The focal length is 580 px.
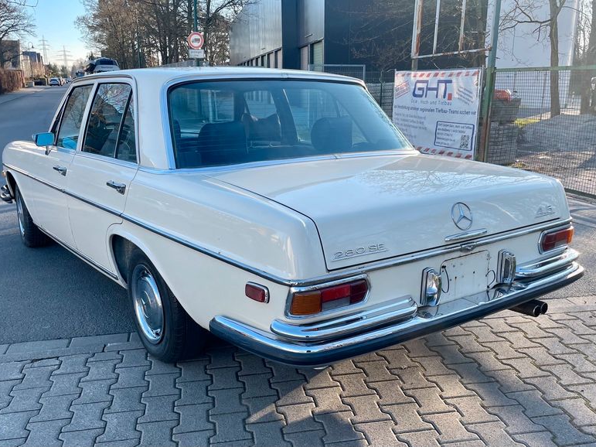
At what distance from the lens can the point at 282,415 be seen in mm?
3003

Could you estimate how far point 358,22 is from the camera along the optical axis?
22725mm

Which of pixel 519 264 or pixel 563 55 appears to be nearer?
pixel 519 264

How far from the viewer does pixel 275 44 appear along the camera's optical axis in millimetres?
29304

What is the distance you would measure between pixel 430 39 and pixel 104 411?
22.2m

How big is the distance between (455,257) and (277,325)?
0.98 m

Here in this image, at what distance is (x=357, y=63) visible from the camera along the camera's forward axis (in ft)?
75.9

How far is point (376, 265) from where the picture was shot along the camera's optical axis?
258cm

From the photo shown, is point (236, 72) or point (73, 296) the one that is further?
point (73, 296)

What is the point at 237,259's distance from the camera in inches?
104

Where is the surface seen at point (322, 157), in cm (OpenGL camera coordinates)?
(16, 42, -365)

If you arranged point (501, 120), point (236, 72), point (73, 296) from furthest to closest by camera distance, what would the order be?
point (501, 120) → point (73, 296) → point (236, 72)

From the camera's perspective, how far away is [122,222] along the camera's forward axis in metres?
3.49

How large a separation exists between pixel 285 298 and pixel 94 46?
229 feet

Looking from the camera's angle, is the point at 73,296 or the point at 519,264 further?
the point at 73,296

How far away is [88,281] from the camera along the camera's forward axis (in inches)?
197

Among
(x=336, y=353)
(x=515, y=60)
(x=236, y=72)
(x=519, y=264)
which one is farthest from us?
(x=515, y=60)

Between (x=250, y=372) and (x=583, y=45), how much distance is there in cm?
2384

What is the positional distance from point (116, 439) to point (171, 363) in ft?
2.39

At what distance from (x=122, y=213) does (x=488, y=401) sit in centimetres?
235

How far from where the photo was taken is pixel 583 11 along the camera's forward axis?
19.4 meters

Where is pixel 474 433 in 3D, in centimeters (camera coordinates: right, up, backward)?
(86, -103, -283)

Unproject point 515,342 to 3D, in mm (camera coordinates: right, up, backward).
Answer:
(1436, -785, -3819)
